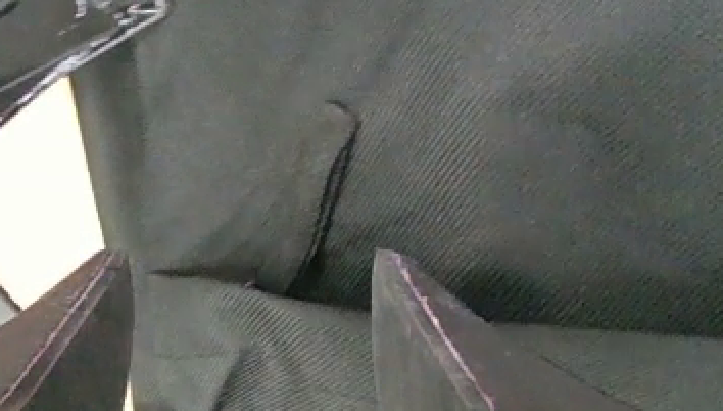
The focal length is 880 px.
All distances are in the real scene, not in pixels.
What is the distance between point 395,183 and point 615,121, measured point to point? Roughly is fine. approximately 47 mm
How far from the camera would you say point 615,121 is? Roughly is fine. approximately 167 mm
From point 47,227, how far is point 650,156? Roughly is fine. approximately 221 mm
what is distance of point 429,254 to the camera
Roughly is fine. approximately 193 mm
